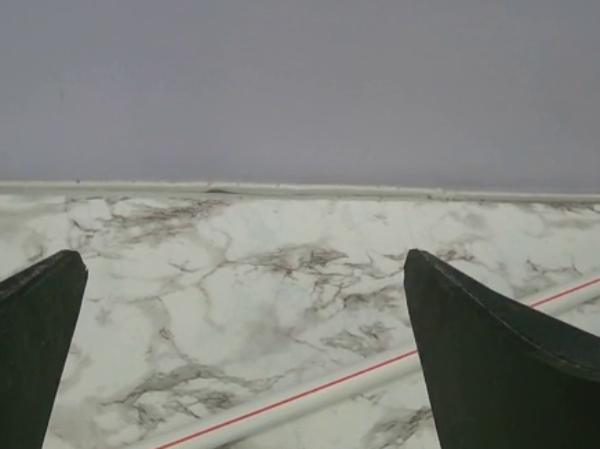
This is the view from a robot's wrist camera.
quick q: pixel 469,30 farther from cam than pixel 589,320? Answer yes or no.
no
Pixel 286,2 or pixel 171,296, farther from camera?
pixel 171,296
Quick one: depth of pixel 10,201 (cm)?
55.0
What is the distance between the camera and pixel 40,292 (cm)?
12.1
